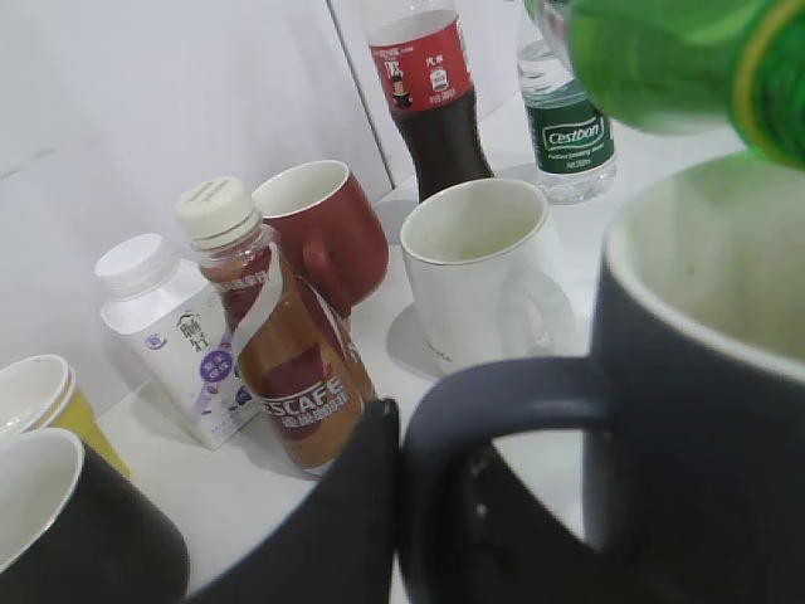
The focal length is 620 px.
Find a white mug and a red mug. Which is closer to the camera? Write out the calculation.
White mug: pixel (484, 269), depth ~ 29.9 cm
Red mug: pixel (321, 227), depth ~ 40.8 cm
Depths: 29.9 < 40.8
Closer: white mug
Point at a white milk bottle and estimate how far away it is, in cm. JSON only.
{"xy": [170, 332], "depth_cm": 33.5}
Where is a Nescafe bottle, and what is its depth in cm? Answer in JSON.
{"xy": [283, 341], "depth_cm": 28.3}
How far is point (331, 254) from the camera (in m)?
0.417
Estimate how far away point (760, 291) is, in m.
0.121
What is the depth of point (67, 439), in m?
0.278
